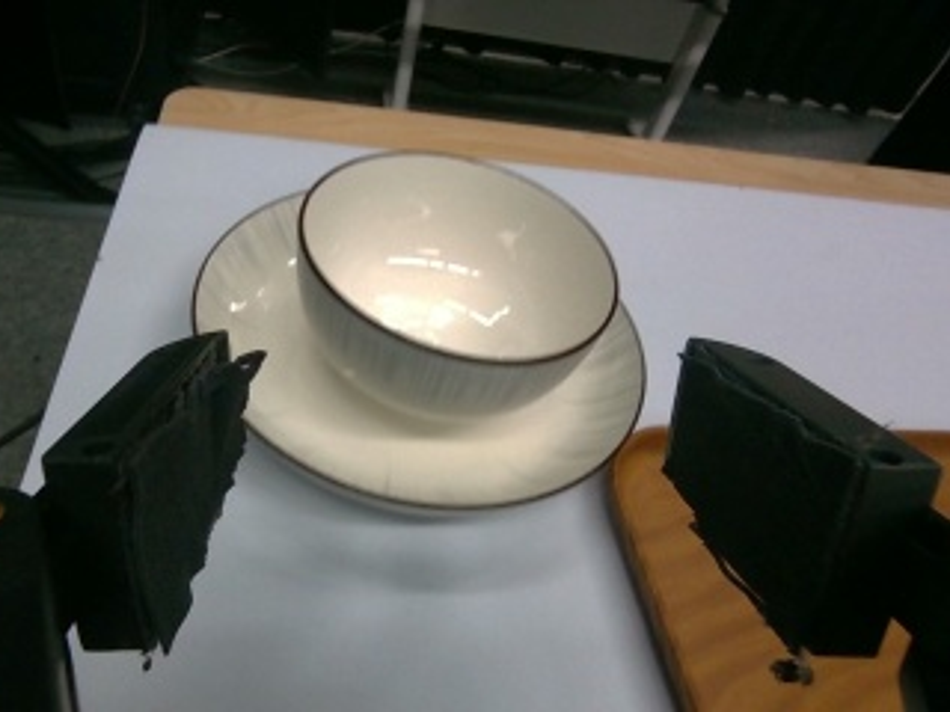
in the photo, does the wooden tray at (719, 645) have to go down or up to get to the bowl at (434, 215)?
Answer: up
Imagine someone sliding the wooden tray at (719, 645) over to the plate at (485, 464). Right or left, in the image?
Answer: left
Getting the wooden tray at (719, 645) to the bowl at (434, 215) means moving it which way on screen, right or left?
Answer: left
